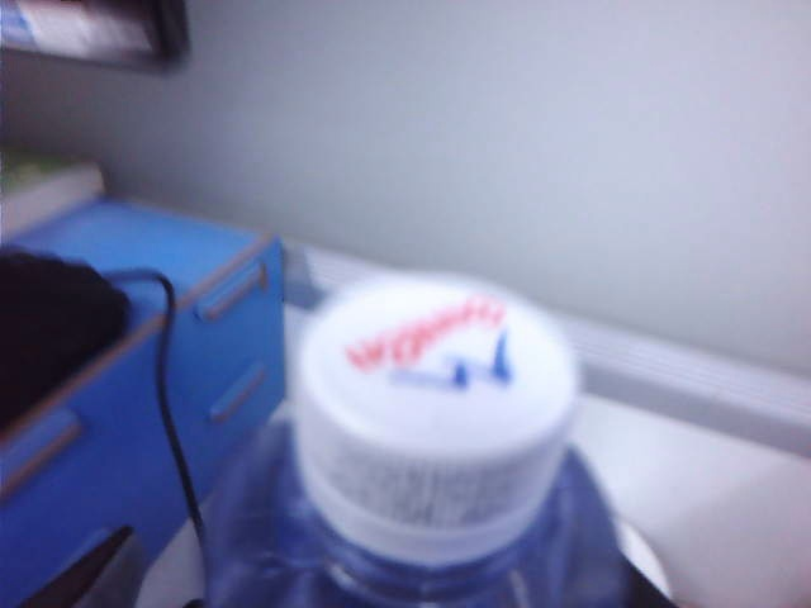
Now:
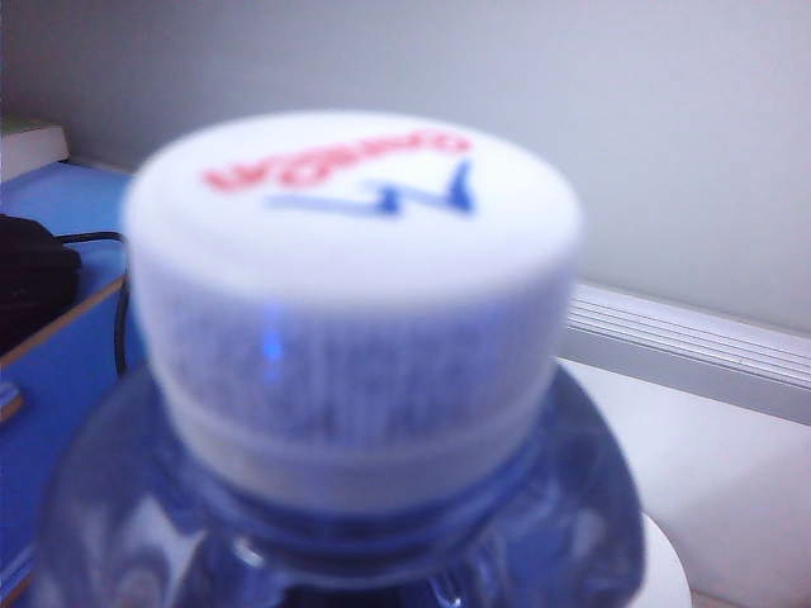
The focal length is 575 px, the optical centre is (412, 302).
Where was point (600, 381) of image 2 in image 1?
[590, 409]
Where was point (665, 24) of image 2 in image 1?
[649, 93]
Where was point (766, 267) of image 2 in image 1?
[740, 307]
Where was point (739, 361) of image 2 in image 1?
[718, 391]
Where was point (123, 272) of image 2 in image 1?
[164, 310]
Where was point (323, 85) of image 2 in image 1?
[341, 135]
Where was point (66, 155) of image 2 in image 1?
[102, 191]
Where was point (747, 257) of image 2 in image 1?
[723, 297]
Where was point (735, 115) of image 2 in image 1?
[711, 173]
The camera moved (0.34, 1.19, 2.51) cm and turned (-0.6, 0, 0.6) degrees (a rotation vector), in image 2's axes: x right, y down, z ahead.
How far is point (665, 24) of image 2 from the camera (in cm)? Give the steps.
Same point in image 1: (649, 93)
Lens distortion: small
With the camera's turn undone = (649, 93) rotated by (0.6, 0, -0.6) degrees = (648, 84)
Disparity in y = 84 - 24 = 60 px
Pixels from centre = 84 - 302 = -218 px
Depth = (focal length * move down - pixels from centre * move ahead) / disparity = (575 * 1.19 - (-218) * 2.51) / 60 = (684.25 - (-547.18)) / 60 = 1231.43 / 60 = 20.5 cm
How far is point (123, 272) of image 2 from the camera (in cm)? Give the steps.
Same point in image 1: (164, 310)
Lens distortion: small
With the camera's turn undone = (164, 310) rotated by (0.6, 0, -0.6) degrees = (164, 307)
Disparity in x = 164 - 123 = 41 px
Pixels from centre = 164 - 412 = -248 px
Depth = (focal length * move right - pixels from centre * move ahead) / disparity = (575 * 0.34 - (-248) * 2.51) / 41 = (195.5 - (-622.48)) / 41 = 817.98 / 41 = 20.0 cm
